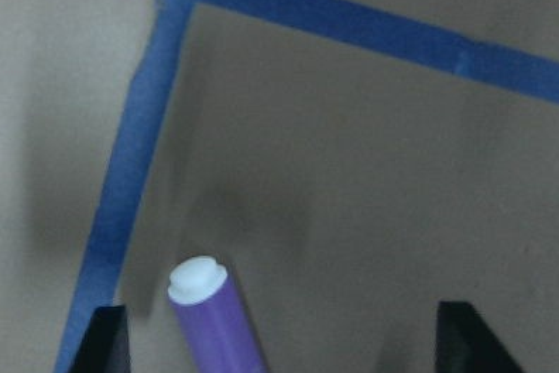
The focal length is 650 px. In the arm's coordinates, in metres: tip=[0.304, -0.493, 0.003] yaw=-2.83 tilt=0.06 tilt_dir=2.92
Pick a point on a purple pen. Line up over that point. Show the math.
Purple pen: pixel (227, 353)
Spot straight below the gripper: (274, 308)
Offset right in the picture ≈ -0.013 m
Offset up in the picture ≈ -0.007 m
Picture right, in the arm's axes = (cos(yaw), sin(yaw)) = (cos(-2.83), sin(-2.83)) = (-0.952, -0.307)
Picture up, in the arm's axes = (-sin(yaw), cos(yaw)) = (0.307, -0.952)
Move = offset right * picture right + offset up * picture up = -0.013 * (-0.952, -0.307) + (-0.007) * (0.307, -0.952) = (0.010, 0.011) m
New position = tip + move = (0.304, -0.493) + (0.010, 0.011) = (0.314, -0.482) m
Distance to move = sqrt(0.010^2 + 0.011^2) = 0.015 m
Lined up before moving (within 0.02 m)? 0.015 < 0.02, so yes
